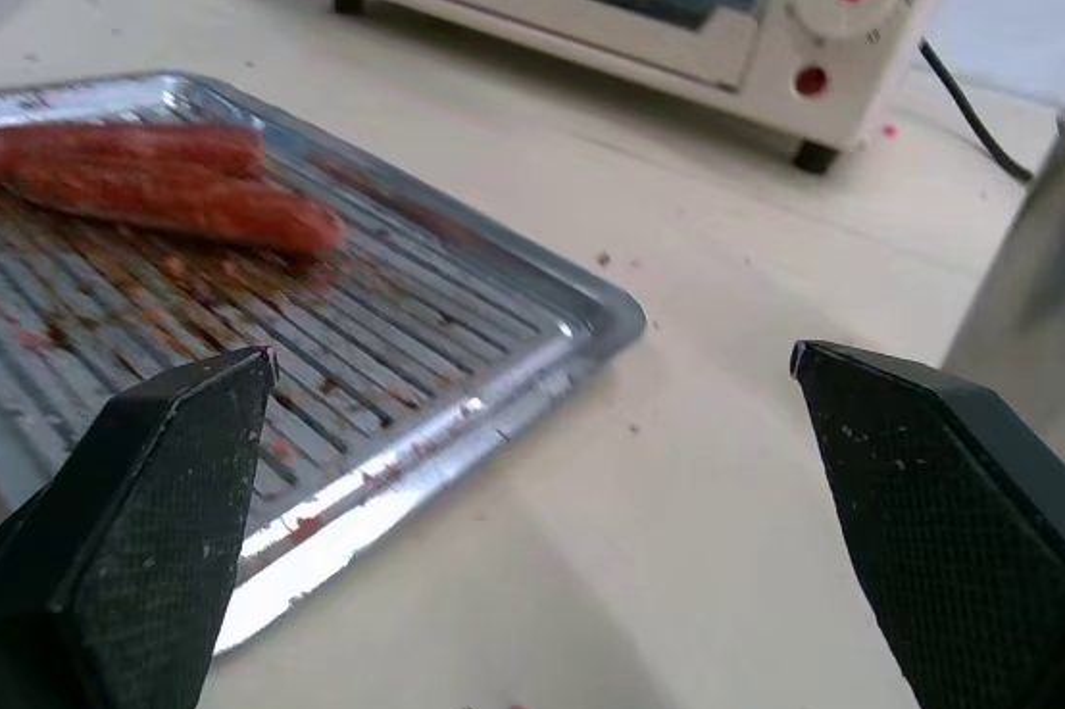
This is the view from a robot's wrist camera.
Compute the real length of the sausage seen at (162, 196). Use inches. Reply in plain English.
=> The span of the sausage seen at (162, 196) along its longest direction is 4.0 inches.
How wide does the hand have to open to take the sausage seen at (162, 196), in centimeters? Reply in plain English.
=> To grasp the sausage seen at (162, 196), the gripper must open about 2.1 centimeters.
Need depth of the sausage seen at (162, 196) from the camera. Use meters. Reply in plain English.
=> Relative to the camera, the sausage seen at (162, 196) sits at a depth of 0.220 meters.
